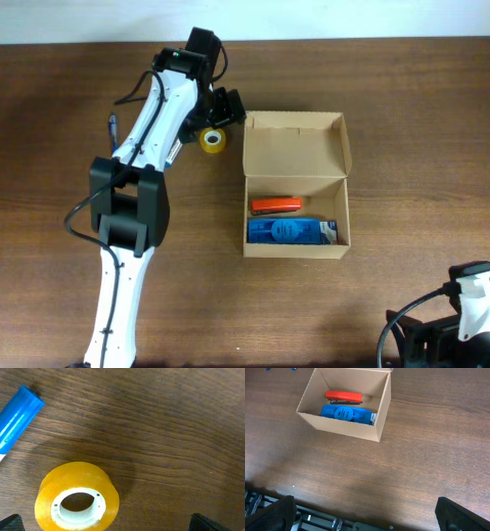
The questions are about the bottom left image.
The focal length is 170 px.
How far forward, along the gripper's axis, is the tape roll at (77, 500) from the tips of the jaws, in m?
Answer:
0.035 m.
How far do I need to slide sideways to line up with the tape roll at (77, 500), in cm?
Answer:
Left 2.3 cm.
